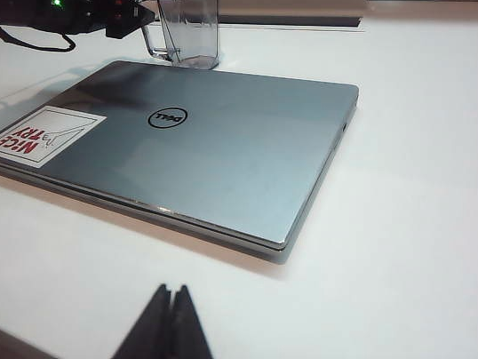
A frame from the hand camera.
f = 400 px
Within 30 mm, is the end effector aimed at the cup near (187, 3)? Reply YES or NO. NO
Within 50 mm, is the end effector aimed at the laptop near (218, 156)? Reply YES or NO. NO
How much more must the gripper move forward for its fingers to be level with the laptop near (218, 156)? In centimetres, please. About 22.3 cm, forward only.
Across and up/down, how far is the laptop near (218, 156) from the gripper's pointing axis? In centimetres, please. It's 0.9 cm to the right and 10.5 cm down.
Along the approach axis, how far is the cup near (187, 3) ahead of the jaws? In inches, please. It's 17.2 in.
